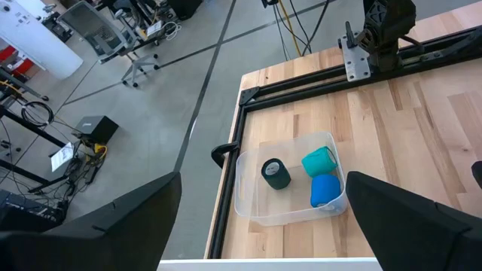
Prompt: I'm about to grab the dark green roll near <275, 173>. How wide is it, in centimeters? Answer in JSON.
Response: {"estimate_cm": 4.4}

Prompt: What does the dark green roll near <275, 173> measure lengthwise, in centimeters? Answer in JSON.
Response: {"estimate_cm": 6.5}

